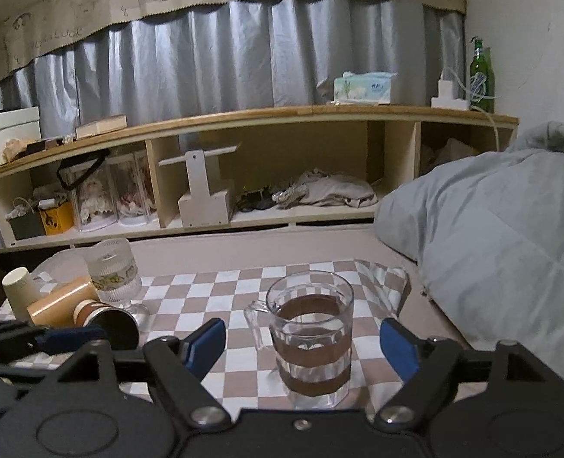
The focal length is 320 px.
> How far away from the viewer does the green bottle at pixel x=482, y=73 sit in cm?
It's about 79.3 cm away.
> Check if the spot at pixel x=315, y=372 is closer to camera than the wooden shelf at pixel x=234, y=116. Reply YES or NO.
YES
> Depth-wise, which is further back, the checked cloth at pixel x=229, y=289 or the spot at pixel x=113, y=268?
the checked cloth at pixel x=229, y=289
> Distance from the checked cloth at pixel x=229, y=289 to the spot at pixel x=474, y=79 in cm?
It's about 95.8 cm.
> I'm trying to figure out if the spot at pixel x=474, y=79 or the grey duvet at pixel x=515, y=237 is closer to the camera. Which?
Closer: the grey duvet at pixel x=515, y=237
> Could you work out the distance between the grey duvet at pixel x=515, y=237 and the spot at pixel x=113, y=268 in cm?
roughly 56.0 cm
> Quick one: the spot at pixel x=557, y=264 nearer the lens than the spot at pixel x=365, y=82? Reply YES or NO.
YES
